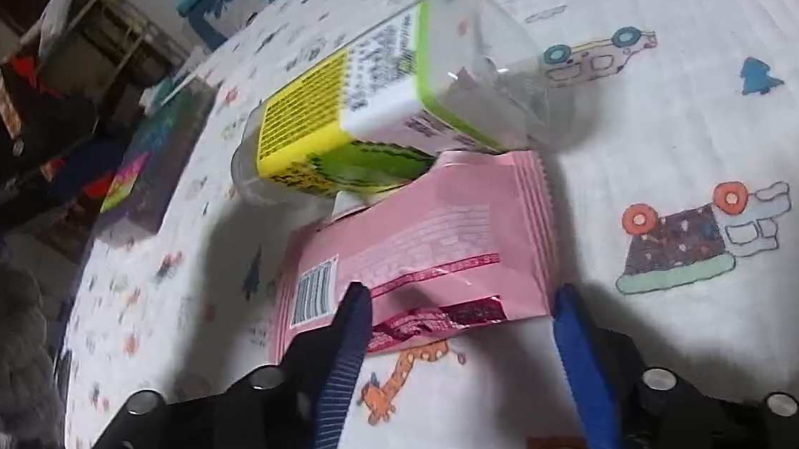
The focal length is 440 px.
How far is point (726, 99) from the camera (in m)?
0.128
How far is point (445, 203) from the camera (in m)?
0.129
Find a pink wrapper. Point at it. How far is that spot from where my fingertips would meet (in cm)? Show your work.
Where the fingertips would meet: pixel (465, 303), depth ≈ 12.9 cm
Pink wrapper: pixel (459, 251), depth ≈ 12.1 cm
Forward = object depth − fingertip depth = 12.1 − 12.9 = -0.8 cm
Right of the fingertips ≈ -0.2 cm
Down from the fingertips ≈ -1.7 cm
Straight-line distance = √(forward² + right² + down²) = √((-0.8)² + (-0.2)² + (-1.7)²) = 1.9 cm
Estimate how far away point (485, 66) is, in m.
0.122
